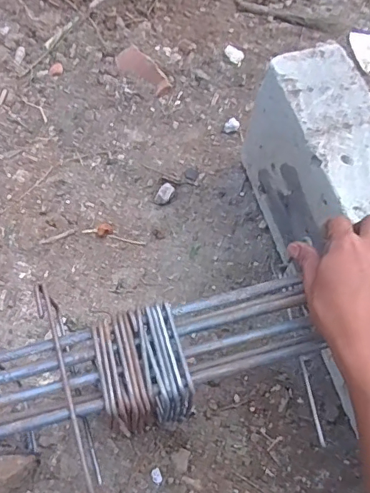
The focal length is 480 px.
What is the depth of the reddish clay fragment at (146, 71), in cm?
84.5
